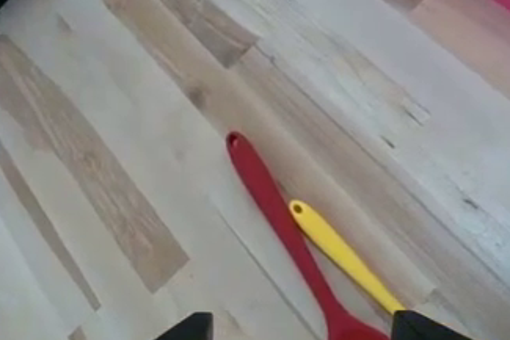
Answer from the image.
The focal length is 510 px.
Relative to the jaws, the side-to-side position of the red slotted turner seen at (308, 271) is 28 mm to the right.
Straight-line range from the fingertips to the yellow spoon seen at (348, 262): 271 mm.
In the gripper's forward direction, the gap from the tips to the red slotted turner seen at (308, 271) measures 252 mm.
